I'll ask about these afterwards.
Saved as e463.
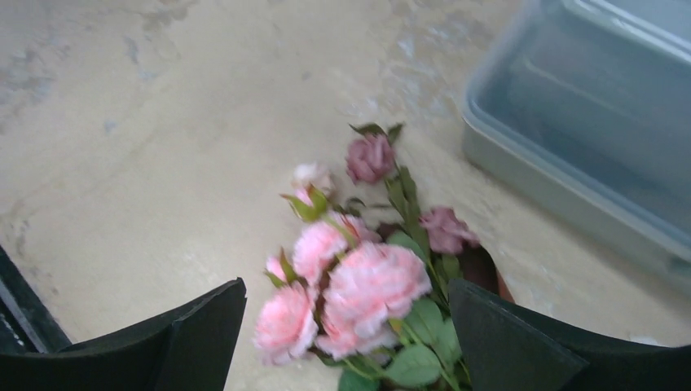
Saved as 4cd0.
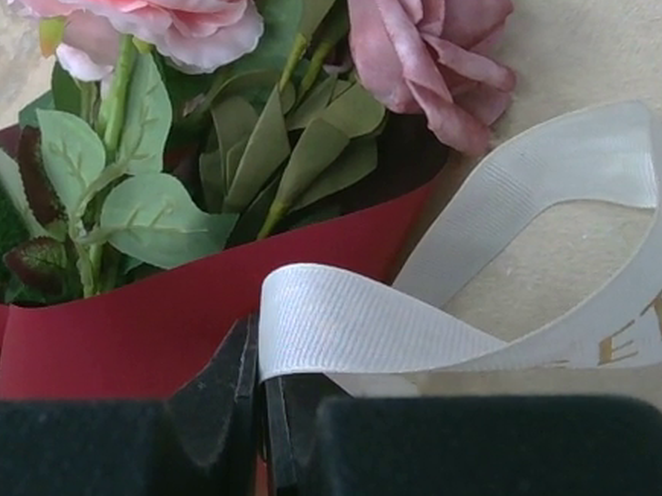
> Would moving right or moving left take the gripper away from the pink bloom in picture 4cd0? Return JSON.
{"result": "left"}
